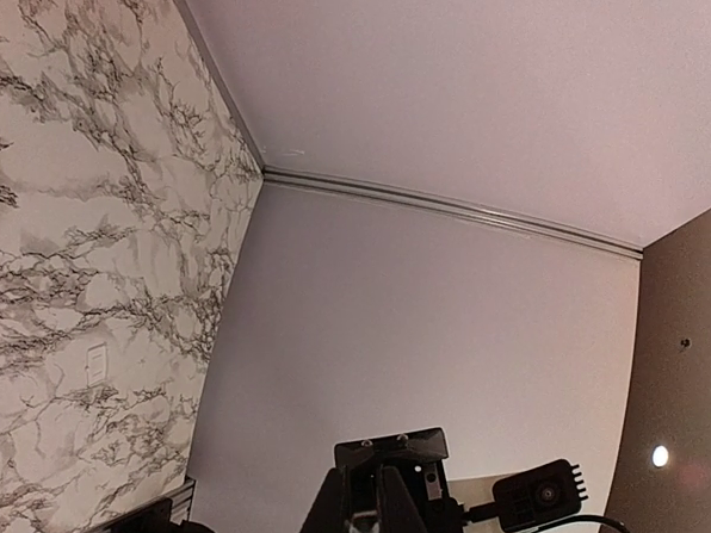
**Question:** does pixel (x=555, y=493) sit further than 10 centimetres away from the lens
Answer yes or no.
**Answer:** Yes

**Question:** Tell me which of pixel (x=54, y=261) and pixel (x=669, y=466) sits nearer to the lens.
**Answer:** Pixel (x=54, y=261)

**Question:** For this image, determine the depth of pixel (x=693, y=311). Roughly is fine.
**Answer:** 165 centimetres

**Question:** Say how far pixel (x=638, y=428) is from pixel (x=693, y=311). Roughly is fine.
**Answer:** 76 centimetres

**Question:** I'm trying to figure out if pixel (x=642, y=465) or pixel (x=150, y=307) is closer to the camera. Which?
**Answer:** Pixel (x=150, y=307)

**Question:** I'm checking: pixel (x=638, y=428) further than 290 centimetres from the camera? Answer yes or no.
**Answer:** No

